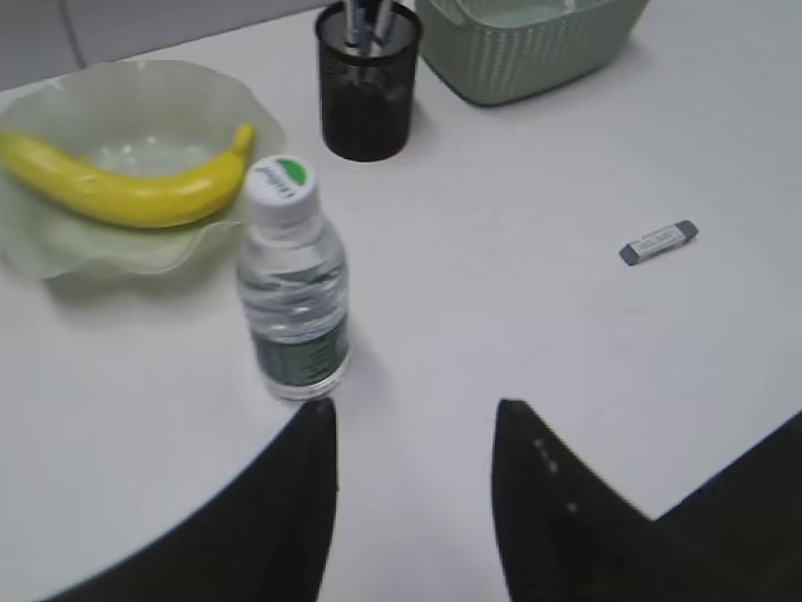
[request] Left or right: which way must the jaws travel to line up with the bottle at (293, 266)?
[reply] left
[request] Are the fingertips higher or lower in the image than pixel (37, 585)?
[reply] higher
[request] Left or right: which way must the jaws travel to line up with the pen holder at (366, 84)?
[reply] left
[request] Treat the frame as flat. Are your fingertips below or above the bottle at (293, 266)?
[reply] below
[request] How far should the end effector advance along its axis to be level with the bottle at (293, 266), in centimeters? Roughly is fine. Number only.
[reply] 17
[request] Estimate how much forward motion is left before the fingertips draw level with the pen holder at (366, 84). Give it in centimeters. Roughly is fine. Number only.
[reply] 38
